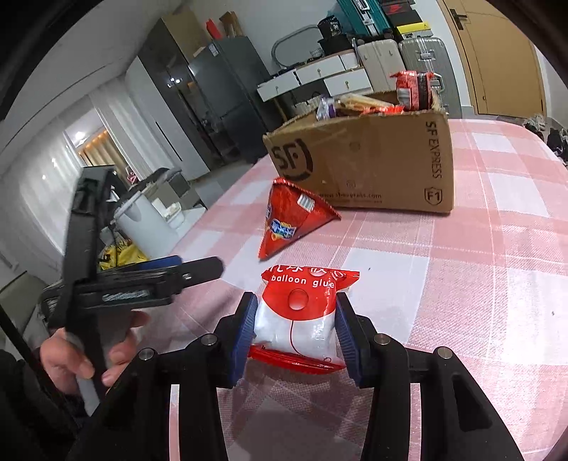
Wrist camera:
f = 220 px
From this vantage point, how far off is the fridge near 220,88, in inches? About 74.3 inches.
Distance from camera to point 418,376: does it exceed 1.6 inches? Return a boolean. True
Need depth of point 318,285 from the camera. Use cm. Depth: 12.6 centimetres.
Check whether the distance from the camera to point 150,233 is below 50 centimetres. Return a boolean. False
